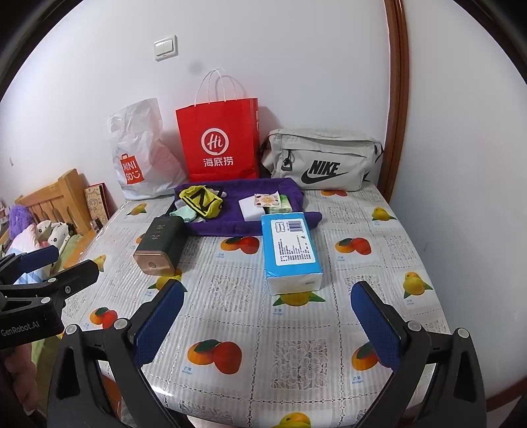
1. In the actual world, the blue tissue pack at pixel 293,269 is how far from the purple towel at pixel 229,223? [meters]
Around 0.19 meters.
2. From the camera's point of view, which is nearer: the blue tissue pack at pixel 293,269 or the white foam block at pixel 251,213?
The blue tissue pack is closer.
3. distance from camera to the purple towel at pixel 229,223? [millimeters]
I'd say 433 millimeters.
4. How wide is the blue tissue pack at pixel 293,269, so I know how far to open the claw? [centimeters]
About 9 centimeters across.
